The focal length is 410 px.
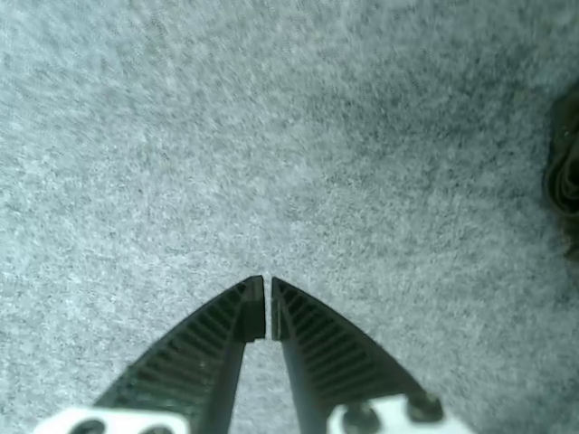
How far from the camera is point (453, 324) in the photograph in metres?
0.22

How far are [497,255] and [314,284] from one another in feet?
0.32

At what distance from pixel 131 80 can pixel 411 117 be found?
13.9 cm

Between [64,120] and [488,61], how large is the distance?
0.21 m

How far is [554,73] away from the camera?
188mm

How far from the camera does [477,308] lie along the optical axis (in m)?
0.22

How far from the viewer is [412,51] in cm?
19.1

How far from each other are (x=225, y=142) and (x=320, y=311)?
4.75 inches

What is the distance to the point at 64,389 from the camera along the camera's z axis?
25.4 centimetres

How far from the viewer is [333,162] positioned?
8.16 inches

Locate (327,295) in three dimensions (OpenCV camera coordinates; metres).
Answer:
(0.022, 0.043, 0.226)

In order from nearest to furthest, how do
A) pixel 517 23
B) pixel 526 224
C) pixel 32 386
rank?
pixel 517 23 → pixel 526 224 → pixel 32 386

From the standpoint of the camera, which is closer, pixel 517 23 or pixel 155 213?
pixel 517 23

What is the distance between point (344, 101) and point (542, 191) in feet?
0.35

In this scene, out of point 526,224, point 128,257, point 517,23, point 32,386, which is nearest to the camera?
point 517,23

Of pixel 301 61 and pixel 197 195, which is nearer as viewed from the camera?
pixel 301 61

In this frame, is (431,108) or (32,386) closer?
(431,108)

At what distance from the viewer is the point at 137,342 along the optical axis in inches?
9.57

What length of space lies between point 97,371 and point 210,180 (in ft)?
0.46

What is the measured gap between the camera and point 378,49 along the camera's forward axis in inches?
7.54

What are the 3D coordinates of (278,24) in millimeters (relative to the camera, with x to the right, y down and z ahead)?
(-5, -90, 192)

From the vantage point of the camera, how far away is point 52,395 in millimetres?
256

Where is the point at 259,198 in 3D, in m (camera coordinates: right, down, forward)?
(-0.015, -0.010, 0.215)
